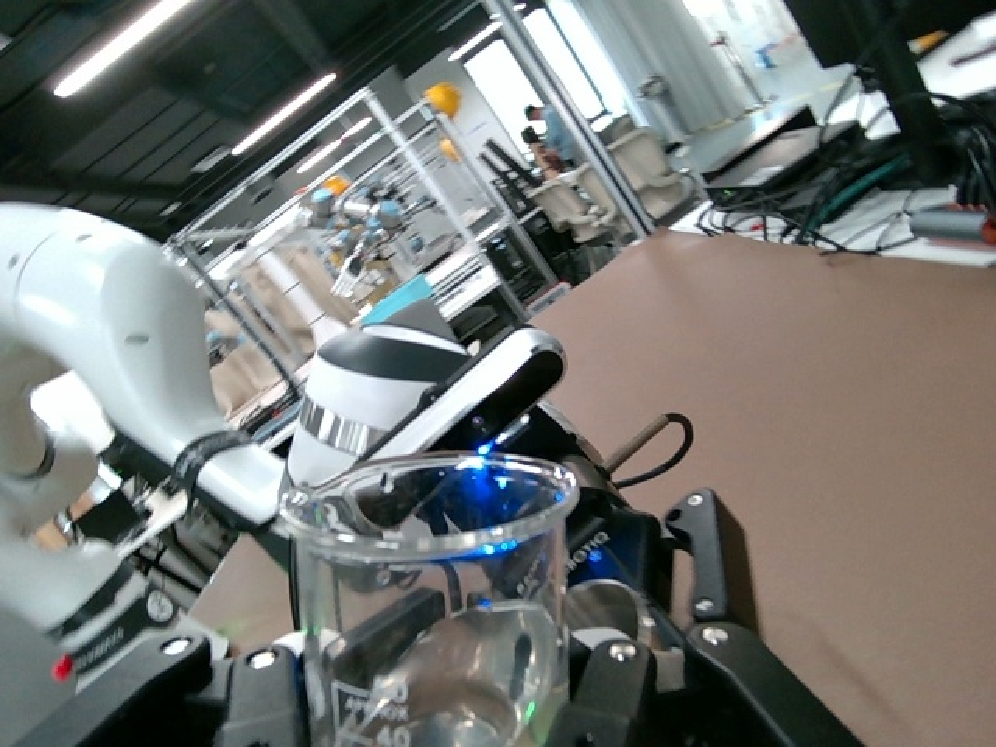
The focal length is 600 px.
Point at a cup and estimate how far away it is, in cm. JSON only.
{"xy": [430, 579], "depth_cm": 9.1}
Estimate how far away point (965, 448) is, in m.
0.371
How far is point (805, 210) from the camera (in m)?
0.829
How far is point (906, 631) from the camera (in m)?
0.304
